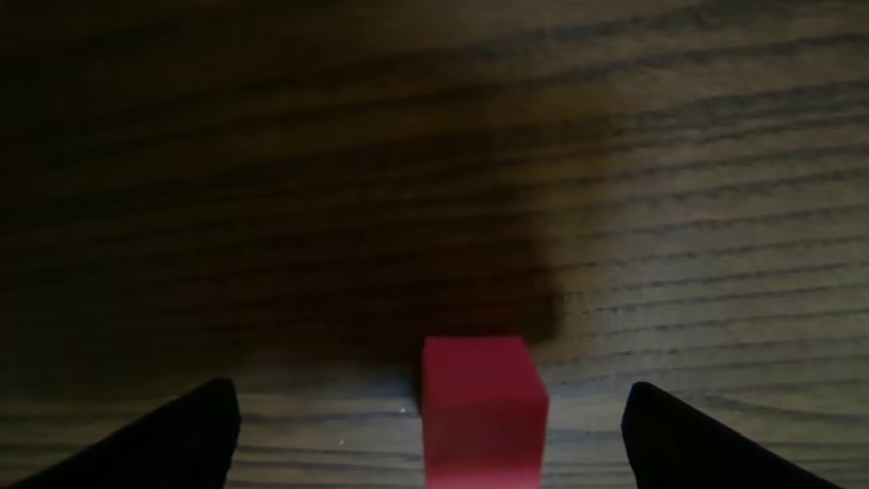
The distance from the gripper fingertips to the red cube at (482,408) is what? Roughly is fine.
13 mm.
